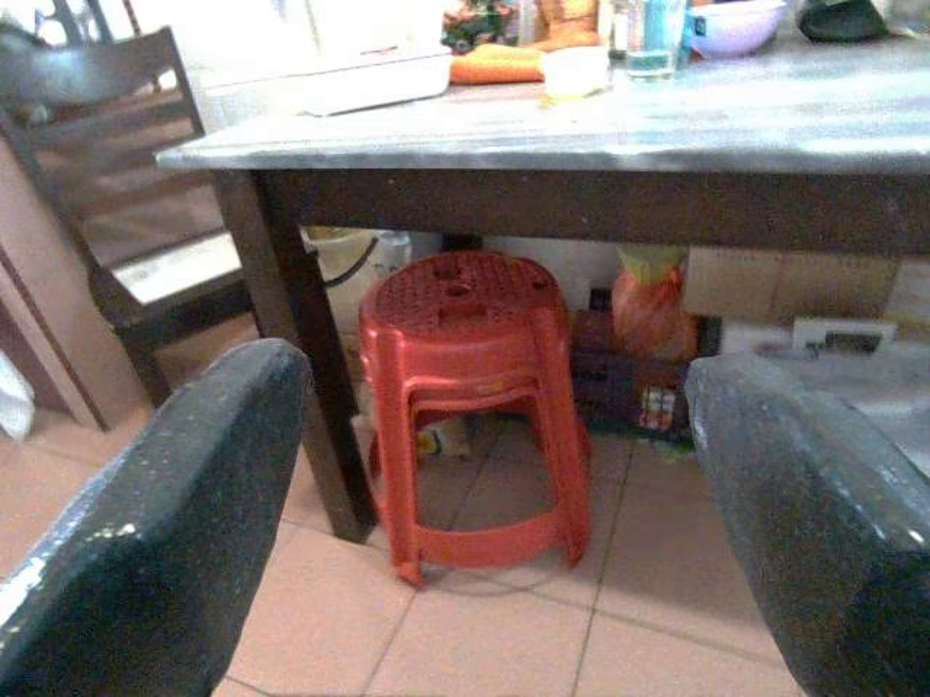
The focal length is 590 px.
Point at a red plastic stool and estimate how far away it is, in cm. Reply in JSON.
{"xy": [474, 392], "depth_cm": 76.4}
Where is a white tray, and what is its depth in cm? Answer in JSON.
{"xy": [372, 76], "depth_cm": 75.7}
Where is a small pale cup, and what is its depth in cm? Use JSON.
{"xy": [576, 68], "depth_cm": 67.6}
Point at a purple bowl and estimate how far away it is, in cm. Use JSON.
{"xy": [743, 22], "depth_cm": 79.6}
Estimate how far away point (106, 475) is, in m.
0.061
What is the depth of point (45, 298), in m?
1.234
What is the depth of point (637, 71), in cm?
73.4
